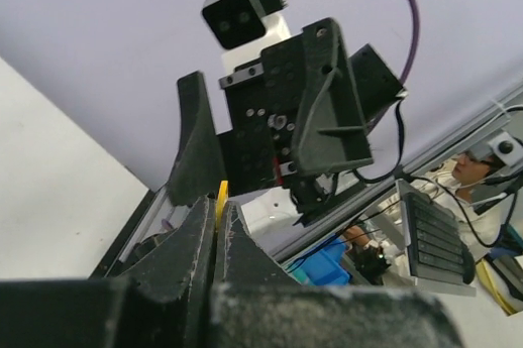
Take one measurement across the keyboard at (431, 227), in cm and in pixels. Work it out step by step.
Actual span ≈ 16.0 cm
Endpoints: (426, 196), (440, 281)
Span in the image = √((440 - 426)² + (281 - 196)²) = 86 px
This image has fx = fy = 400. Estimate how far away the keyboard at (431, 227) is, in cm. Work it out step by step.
Distance = focal length · actual span / span in the image = 400 · 16.0 / 86 = 74.4 cm
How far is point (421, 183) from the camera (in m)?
0.769
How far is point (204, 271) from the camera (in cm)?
8.2
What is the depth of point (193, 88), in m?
0.299
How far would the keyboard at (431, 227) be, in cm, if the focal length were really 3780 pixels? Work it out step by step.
Distance = focal length · actual span / span in the image = 3780 · 16.0 / 86 = 703.3 cm
